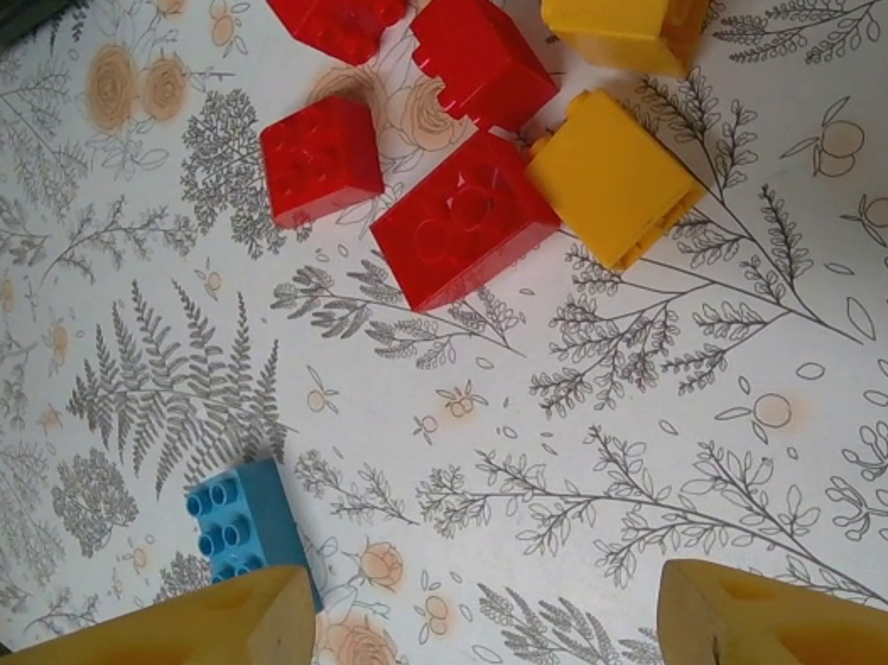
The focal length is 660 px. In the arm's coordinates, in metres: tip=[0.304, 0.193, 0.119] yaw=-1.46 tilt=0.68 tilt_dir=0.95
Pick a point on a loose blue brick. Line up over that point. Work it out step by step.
Loose blue brick: pixel (245, 520)
Spot straight below the gripper: (675, 464)
Gap right in the picture ≈ -0.157 m
Gap up in the picture ≈ -0.032 m
Picture right, in the arm's axes = (cos(yaw), sin(yaw)) = (cos(-1.46), sin(-1.46)) = (0.111, -0.994)
Picture up, in the arm's axes = (-sin(yaw), cos(yaw)) = (0.994, 0.111)
Move = gap right × picture right + gap up × picture up = -0.157 × (0.111, -0.994) + (-0.032) × (0.994, 0.111) = (-0.049, 0.153) m
New position = tip + move = (0.304, 0.193) + (-0.049, 0.153) = (0.255, 0.346) m
Distance to move = √((-0.049)² + 0.153²) = 0.161 m
Lined up to begin with (within 0.02 m)? 0.161 ≥ 0.02, so no
